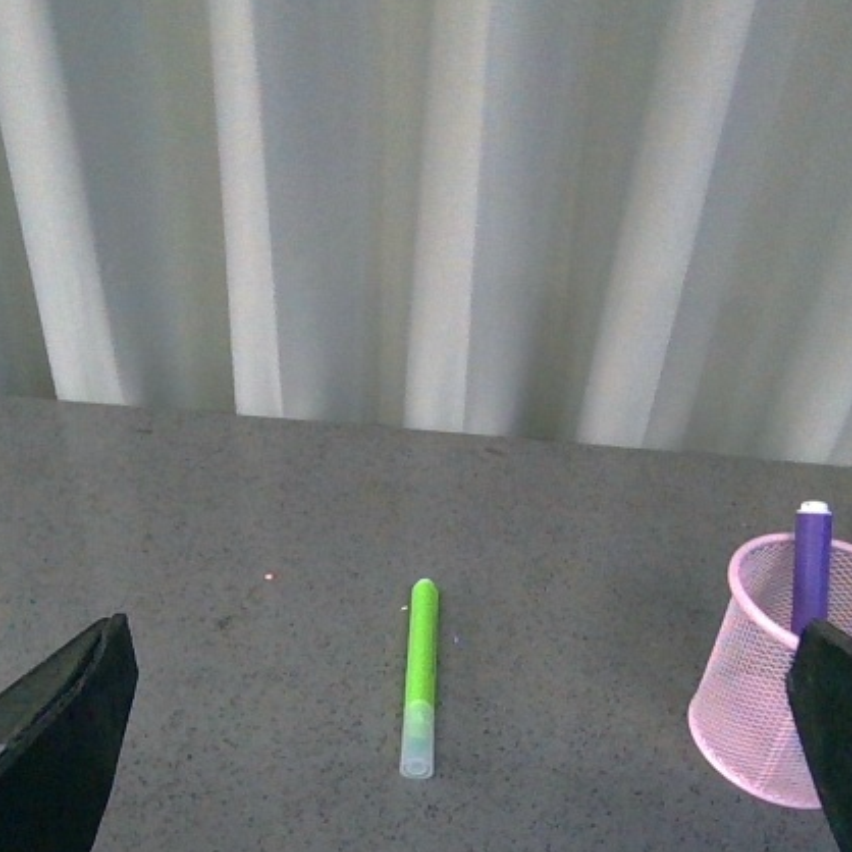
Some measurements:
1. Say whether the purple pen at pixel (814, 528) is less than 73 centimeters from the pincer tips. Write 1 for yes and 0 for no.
1
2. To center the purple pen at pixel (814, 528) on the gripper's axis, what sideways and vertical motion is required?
19.4 centimeters to the right; 13.9 centimeters down
